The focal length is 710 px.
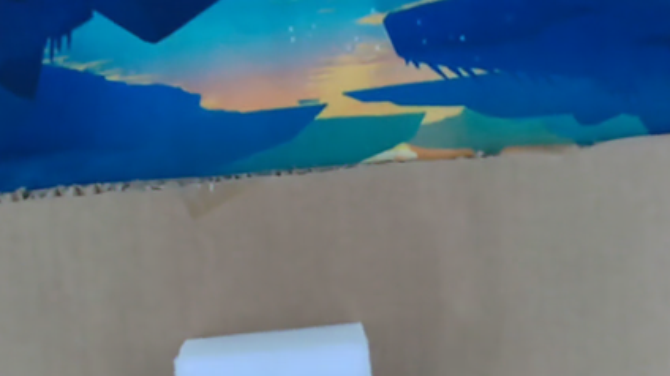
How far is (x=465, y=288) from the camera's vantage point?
28.1 centimetres

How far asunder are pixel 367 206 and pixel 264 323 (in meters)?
0.061

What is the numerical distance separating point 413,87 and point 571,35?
0.208 ft

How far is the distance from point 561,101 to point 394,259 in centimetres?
8.9

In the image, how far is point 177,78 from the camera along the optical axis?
0.911 feet

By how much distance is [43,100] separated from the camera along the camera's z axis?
275 millimetres

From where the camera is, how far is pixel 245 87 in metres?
0.279

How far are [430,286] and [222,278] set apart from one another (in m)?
0.082

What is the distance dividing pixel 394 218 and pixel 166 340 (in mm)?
102

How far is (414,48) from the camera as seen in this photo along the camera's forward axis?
28.2 centimetres

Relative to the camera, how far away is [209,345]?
259 mm

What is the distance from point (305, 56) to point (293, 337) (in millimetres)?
108

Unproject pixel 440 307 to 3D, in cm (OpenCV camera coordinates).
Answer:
(4.1, 4.7, 28.1)

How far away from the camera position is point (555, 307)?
0.929 ft

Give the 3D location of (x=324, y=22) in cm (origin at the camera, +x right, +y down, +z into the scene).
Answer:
(-0.4, -6.3, 28.0)

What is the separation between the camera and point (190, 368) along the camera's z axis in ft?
0.752

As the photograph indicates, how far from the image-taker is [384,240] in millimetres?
280

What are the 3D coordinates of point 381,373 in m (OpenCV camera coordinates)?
(0.019, 0.074, 0.280)
